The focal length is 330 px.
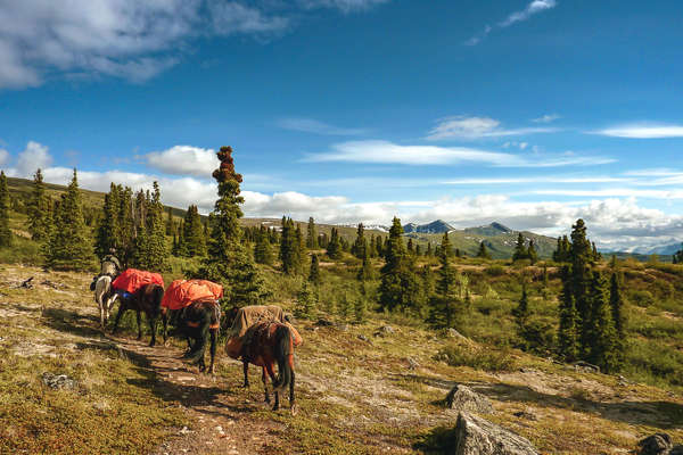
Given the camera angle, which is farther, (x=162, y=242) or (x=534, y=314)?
(x=534, y=314)

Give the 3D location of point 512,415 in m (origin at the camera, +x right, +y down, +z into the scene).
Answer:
(5.80, 6.38, 11.29)

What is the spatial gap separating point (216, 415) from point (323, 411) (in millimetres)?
2752

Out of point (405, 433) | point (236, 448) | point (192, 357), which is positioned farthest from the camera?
point (192, 357)

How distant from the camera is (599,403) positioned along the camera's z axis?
14594mm

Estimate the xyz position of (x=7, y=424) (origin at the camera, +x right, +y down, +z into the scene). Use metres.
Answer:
(-5.40, 3.19, 5.38)

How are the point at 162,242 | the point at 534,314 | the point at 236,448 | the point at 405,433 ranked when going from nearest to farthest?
the point at 236,448
the point at 405,433
the point at 162,242
the point at 534,314

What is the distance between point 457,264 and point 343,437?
77.0 meters

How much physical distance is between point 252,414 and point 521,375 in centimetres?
1637

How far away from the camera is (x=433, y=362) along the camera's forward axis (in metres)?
19.0

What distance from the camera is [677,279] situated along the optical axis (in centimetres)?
5550

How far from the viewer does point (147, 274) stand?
504 inches

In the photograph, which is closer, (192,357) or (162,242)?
(192,357)

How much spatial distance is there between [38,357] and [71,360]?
0.67 metres

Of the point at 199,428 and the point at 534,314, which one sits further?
the point at 534,314

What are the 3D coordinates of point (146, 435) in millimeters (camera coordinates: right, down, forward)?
(-3648, 3882, 6227)

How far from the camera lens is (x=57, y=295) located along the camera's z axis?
16.4 metres

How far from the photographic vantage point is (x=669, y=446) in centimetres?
810

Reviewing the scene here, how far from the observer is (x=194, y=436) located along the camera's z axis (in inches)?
261

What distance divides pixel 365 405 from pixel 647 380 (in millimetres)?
25520

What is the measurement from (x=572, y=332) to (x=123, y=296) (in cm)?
3103

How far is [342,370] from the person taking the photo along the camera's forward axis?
45.9ft

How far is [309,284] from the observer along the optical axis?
84.5ft
